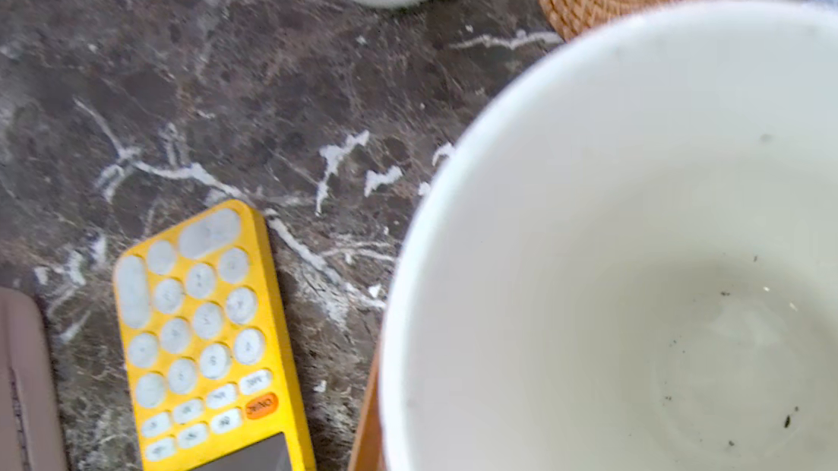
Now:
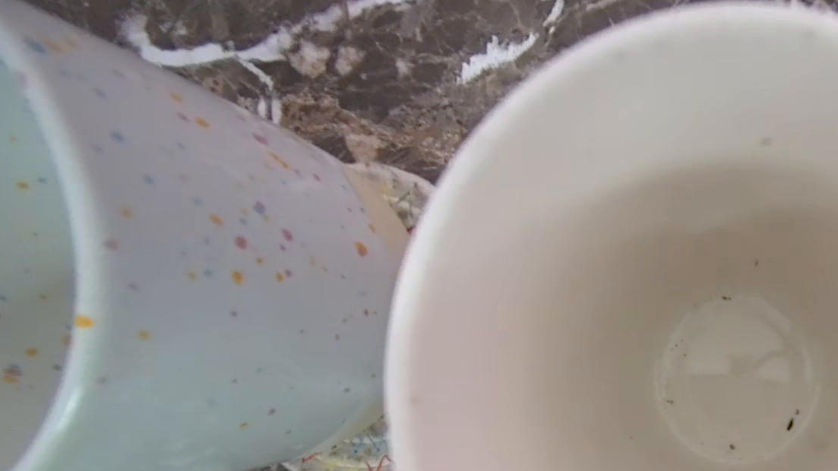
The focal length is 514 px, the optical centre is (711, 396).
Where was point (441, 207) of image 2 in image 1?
moved
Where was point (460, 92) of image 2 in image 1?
out of view
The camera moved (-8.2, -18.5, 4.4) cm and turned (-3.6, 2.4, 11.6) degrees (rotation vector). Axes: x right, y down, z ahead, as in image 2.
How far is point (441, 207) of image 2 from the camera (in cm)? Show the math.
Same point in image 1: it moved, so can't triangulate
Depth by eye ≈ 6.0 cm
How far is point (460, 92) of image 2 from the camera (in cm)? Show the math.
Same point in image 1: out of view, so can't triangulate
Depth by eye ≈ 17.2 cm
